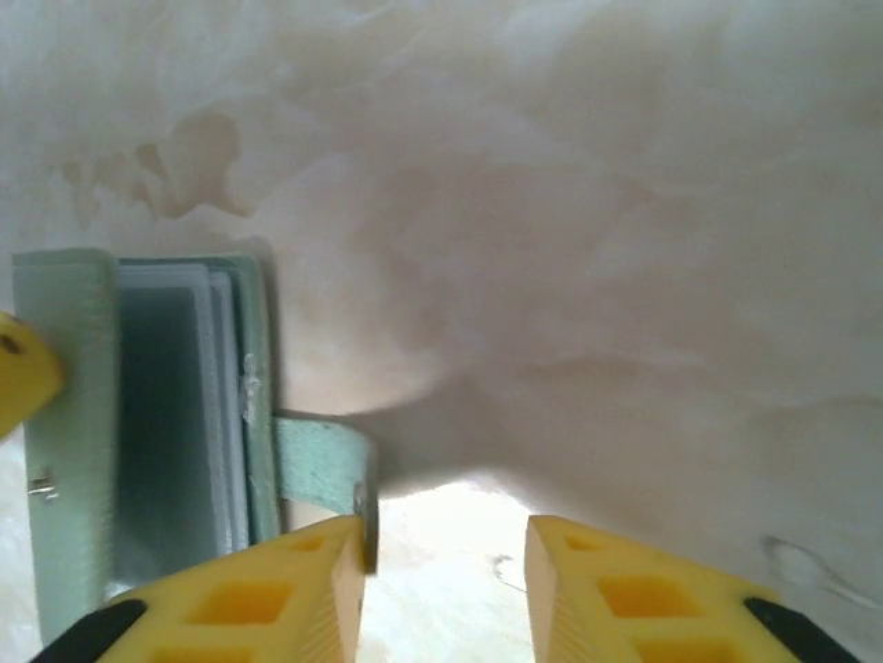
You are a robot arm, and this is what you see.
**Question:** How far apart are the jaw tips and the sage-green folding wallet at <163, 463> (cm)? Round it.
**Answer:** 8 cm

